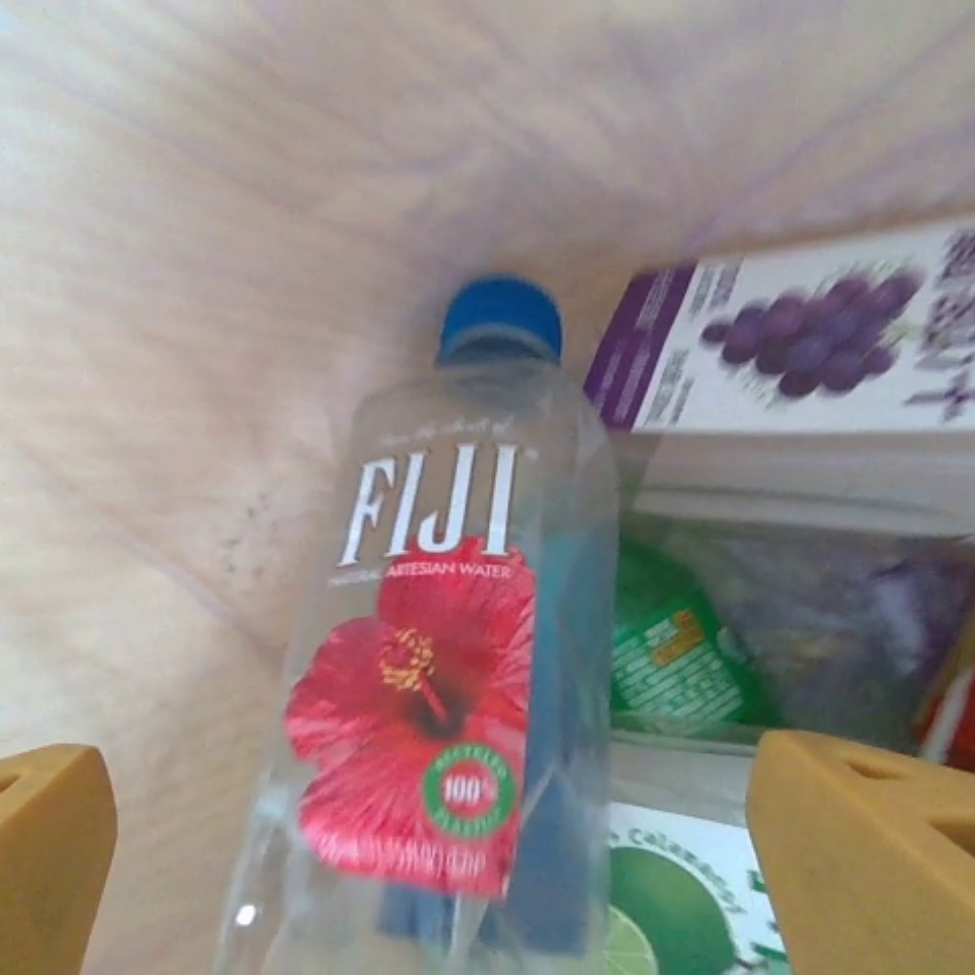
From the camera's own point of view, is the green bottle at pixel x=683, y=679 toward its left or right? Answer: right
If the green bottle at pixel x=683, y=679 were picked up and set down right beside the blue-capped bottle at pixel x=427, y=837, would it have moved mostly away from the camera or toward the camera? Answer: toward the camera
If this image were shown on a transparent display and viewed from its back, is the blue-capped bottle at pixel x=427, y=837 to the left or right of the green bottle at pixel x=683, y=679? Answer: right
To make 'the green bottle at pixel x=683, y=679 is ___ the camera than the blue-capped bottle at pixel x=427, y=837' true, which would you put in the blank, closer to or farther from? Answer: farther from
